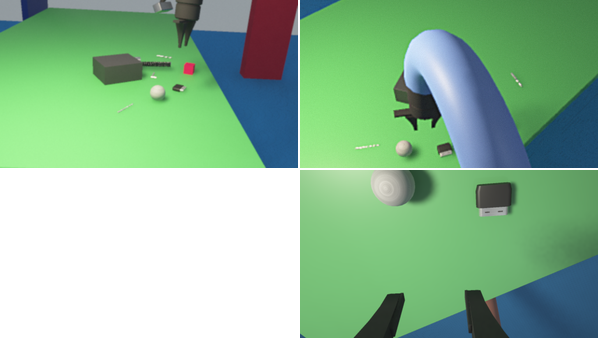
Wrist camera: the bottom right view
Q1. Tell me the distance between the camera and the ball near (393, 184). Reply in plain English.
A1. Roughly 184 mm from the viewpoint.

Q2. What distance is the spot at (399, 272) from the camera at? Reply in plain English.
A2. Roughly 282 mm from the viewpoint.

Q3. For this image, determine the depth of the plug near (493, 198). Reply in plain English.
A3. I'd estimate 211 mm.

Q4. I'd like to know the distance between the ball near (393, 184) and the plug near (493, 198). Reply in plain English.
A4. The distance is about 103 mm.

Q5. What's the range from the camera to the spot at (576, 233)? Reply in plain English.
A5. Depth: 234 mm.

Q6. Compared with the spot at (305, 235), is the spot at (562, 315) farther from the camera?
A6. yes

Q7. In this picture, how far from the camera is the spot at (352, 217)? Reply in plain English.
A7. Close to 248 mm.

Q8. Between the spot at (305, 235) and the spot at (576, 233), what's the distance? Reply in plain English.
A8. roughly 343 mm

